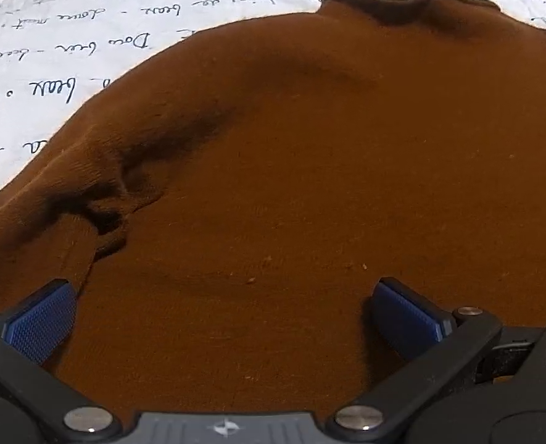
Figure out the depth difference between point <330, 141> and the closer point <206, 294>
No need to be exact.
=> 2 inches.
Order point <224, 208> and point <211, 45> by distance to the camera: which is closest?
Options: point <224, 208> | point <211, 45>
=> point <224, 208>
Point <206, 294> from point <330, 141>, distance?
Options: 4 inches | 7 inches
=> 4 inches
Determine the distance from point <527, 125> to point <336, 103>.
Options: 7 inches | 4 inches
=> 4 inches
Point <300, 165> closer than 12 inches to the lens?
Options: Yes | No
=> Yes
